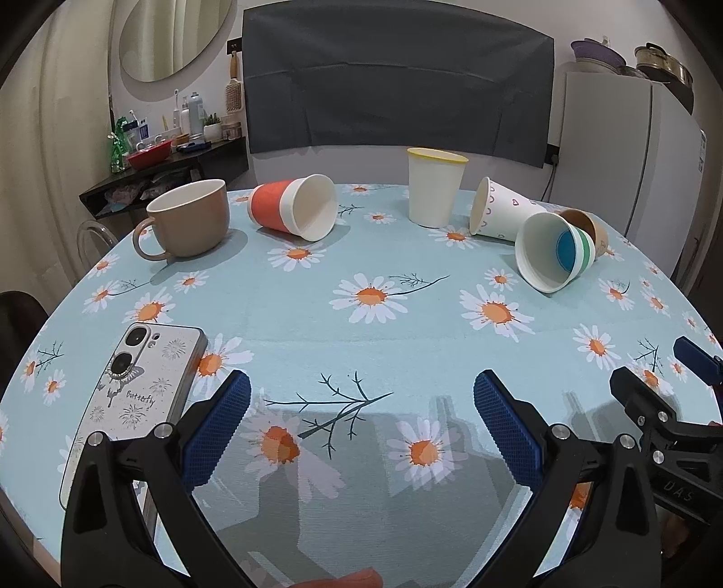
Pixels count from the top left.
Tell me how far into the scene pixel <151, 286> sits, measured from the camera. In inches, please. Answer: 9.0 inches
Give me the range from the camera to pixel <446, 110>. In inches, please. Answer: 30.9 inches
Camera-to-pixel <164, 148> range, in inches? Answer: 25.3 inches
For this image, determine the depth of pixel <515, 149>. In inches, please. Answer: 33.5 inches
